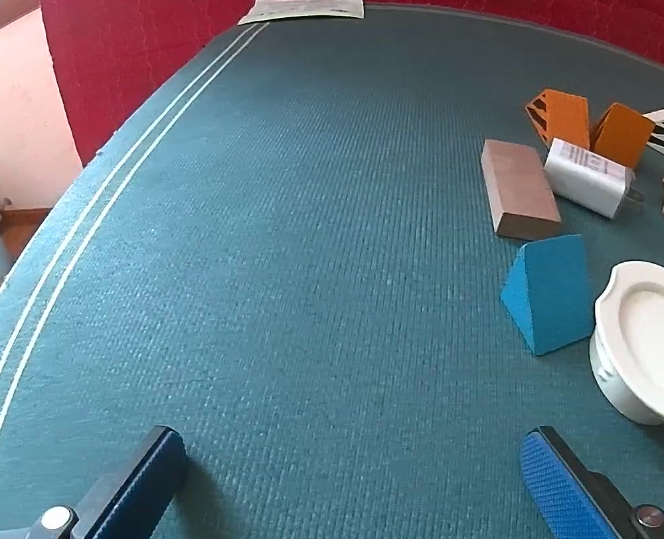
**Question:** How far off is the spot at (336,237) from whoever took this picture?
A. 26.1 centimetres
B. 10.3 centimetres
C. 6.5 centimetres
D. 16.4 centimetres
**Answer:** D.

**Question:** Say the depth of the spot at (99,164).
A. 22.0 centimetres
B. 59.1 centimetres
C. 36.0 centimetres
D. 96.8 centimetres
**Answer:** A.

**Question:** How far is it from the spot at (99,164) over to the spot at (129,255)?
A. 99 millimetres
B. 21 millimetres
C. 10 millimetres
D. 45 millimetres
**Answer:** A.

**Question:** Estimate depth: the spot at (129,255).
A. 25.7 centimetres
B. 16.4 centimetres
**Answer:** B.

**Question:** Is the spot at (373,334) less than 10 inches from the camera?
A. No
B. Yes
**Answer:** B.

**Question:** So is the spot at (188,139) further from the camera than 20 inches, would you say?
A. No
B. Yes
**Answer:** A.

